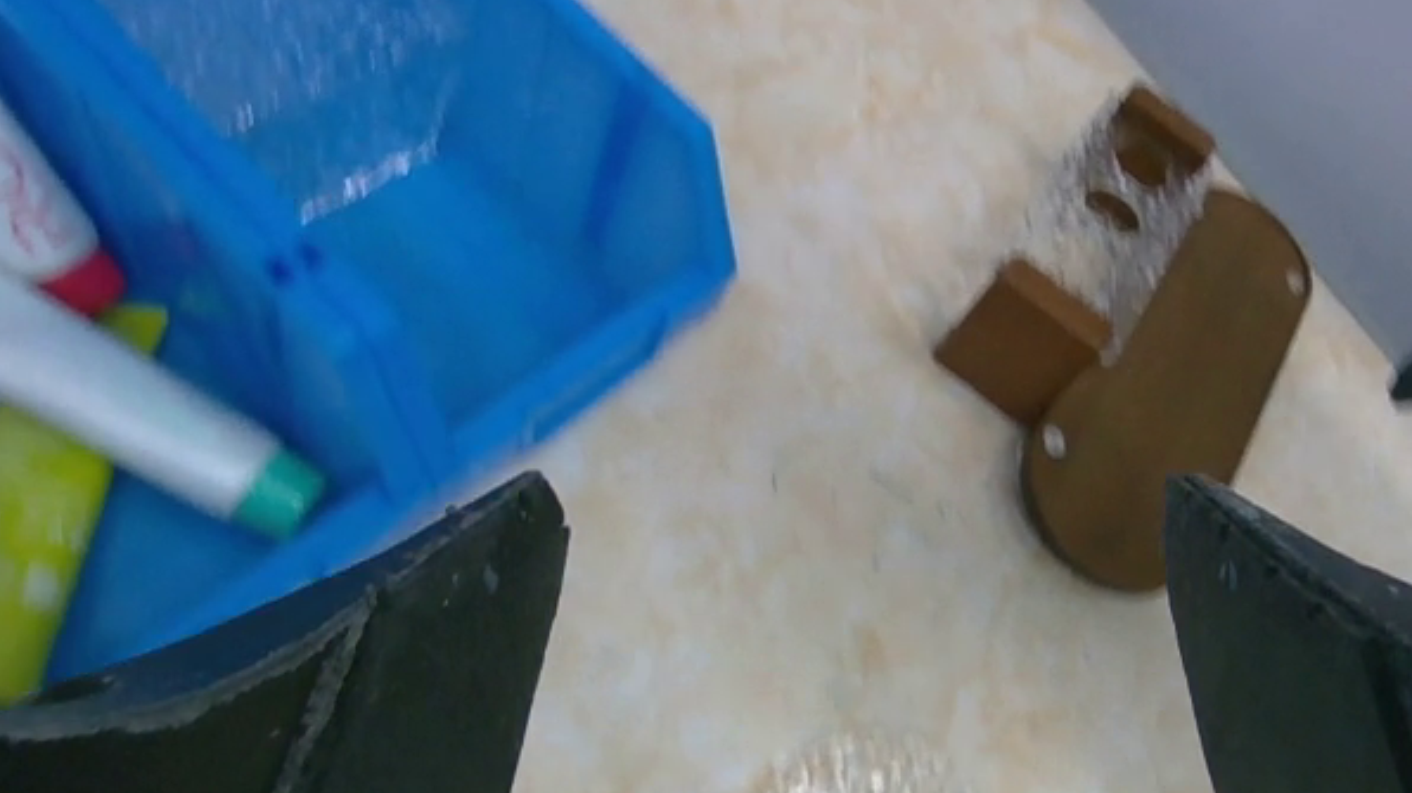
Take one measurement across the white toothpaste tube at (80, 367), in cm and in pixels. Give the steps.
Actual span: about 3.4 cm
Edge pixels: (50, 424), (100, 330)
Span in the image = sqrt((100 - 50)^2 + (424 - 330)^2) = 106 px
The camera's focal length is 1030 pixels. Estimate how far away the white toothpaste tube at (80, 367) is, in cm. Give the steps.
Depth = focal length * actual span / span in the image = 1030 * 3.4 / 106 = 33.0 cm
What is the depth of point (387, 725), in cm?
9.5
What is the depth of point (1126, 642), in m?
0.480
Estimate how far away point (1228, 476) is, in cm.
52.2
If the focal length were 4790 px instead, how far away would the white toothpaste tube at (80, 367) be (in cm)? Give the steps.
Depth = focal length * actual span / span in the image = 4790 * 3.4 / 106 = 153.6 cm
